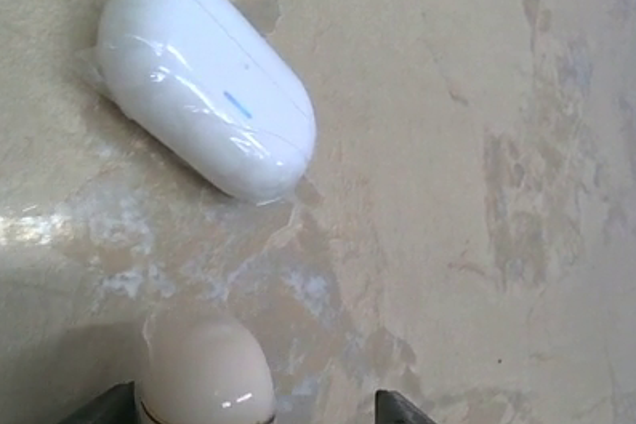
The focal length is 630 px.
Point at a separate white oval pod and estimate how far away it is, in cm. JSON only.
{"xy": [188, 68], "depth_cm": 14.2}
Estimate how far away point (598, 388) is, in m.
0.416
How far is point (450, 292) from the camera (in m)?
0.274
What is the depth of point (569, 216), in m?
0.393
